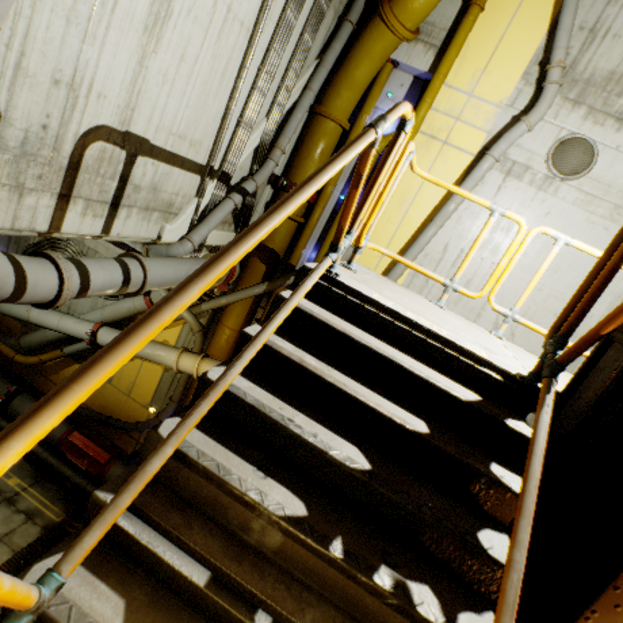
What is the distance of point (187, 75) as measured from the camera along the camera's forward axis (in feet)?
18.6

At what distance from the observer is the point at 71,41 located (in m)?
3.99

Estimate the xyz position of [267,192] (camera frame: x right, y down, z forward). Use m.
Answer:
(-1.02, -2.62, 9.74)

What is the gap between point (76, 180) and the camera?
4806 millimetres

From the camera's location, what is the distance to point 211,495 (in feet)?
7.23

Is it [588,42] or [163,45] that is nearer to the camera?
[163,45]

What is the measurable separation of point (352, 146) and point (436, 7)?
27.5ft

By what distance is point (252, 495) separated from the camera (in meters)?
2.17

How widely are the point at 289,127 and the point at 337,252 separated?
6.09 meters

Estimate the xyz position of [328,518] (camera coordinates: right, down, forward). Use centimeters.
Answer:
(8, 111, 230)

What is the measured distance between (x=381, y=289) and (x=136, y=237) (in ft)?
12.9

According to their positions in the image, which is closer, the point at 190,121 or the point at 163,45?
the point at 163,45

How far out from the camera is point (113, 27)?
171 inches

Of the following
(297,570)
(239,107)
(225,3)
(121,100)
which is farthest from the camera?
(239,107)

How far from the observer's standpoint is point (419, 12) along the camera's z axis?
811 centimetres

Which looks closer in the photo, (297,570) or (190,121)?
(297,570)

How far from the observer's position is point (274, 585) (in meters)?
2.02

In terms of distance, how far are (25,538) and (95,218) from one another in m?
7.69

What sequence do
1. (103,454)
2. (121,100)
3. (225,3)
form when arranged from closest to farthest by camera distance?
(121,100)
(225,3)
(103,454)

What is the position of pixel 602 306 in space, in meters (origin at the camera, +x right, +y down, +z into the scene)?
(5.49, -0.06, 8.70)

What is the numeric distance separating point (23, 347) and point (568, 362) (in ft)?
42.5

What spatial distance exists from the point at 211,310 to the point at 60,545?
9.00 meters

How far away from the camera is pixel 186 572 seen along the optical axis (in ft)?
6.34
